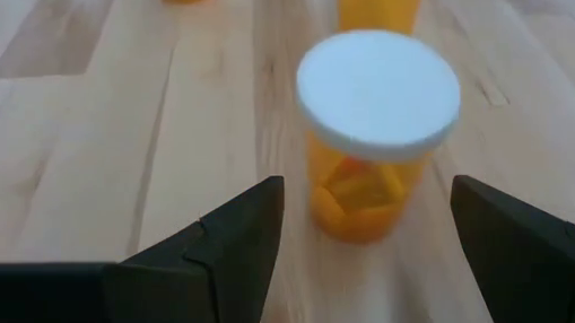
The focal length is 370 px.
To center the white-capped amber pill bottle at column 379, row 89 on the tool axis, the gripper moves 0.2 cm right and 3.0 cm up.
